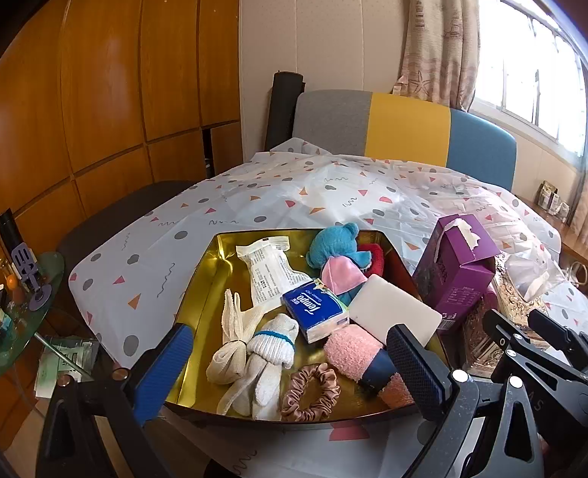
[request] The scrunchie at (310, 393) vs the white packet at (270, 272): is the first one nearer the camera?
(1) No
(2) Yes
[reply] (2)
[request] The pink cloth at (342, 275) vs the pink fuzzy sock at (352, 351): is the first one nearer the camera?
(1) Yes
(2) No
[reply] (2)
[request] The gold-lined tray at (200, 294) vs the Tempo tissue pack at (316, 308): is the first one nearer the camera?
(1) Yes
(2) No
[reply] (2)
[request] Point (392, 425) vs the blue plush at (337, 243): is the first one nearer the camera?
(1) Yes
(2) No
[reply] (1)
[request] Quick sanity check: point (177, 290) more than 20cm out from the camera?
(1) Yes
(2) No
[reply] (1)
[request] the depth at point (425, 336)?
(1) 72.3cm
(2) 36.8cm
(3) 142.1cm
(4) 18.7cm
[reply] (4)
